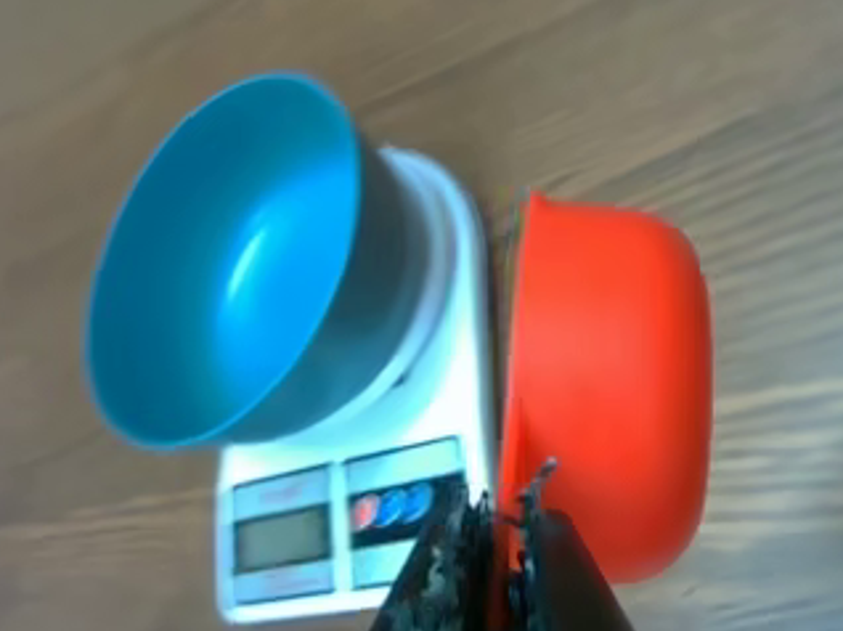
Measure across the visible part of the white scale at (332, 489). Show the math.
Physical size ≈ 19.7 cm
Edges: (277, 620), (481, 233)
Size in the image = sqrt((481 - 277)^2 + (620 - 233)^2) = 437 px
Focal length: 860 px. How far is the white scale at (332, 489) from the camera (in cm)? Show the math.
Depth = focal length * physical size / size in the image = 860 * 19.7 / 437 = 38.8 cm
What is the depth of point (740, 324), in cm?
33.6
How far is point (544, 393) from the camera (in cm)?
11.1
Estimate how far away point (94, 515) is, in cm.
50.0
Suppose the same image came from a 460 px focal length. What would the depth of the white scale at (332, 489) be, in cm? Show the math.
Depth = focal length * physical size / size in the image = 460 * 19.7 / 437 = 20.7 cm
